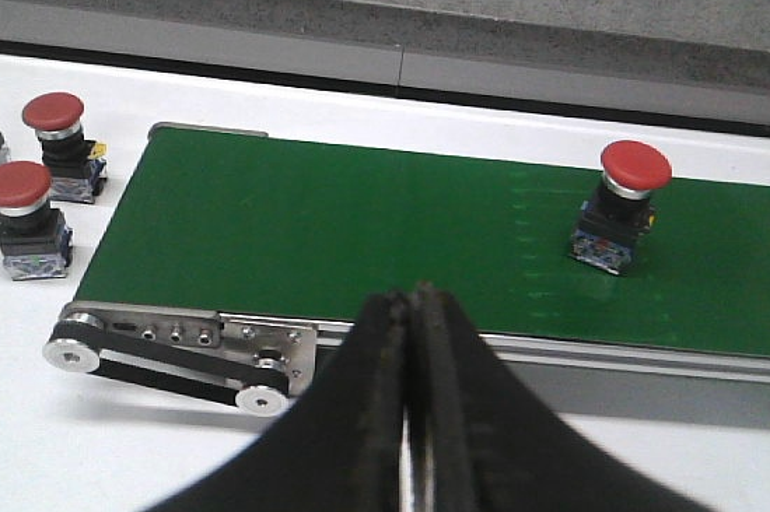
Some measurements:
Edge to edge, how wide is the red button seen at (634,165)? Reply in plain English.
The physical width of the red button seen at (634,165) comes out to 0.038 m.
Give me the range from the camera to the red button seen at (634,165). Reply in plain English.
In camera coordinates, the red button seen at (634,165) has a depth of 0.382 m.
